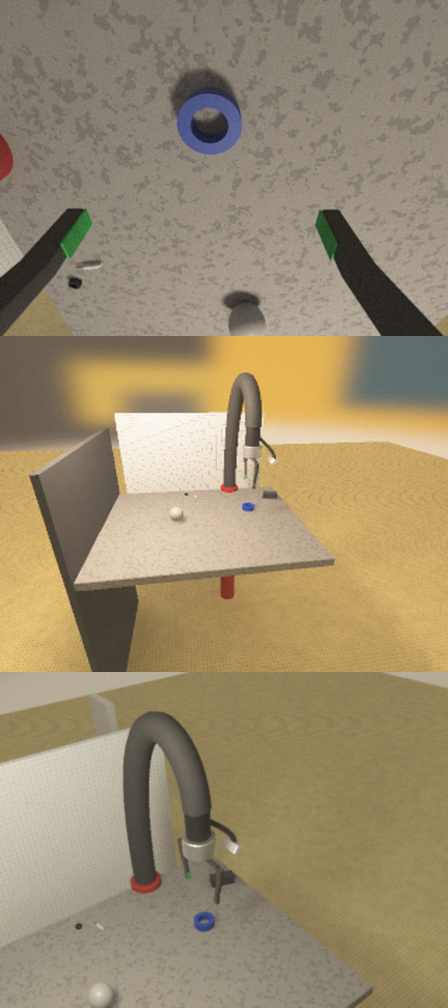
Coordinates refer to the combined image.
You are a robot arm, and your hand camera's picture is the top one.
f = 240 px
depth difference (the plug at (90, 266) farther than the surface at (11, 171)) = 76mm
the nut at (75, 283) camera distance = 352mm
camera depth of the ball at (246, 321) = 344mm
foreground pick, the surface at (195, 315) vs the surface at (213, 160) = the surface at (213, 160)
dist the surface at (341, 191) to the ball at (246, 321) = 230mm
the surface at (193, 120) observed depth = 219mm
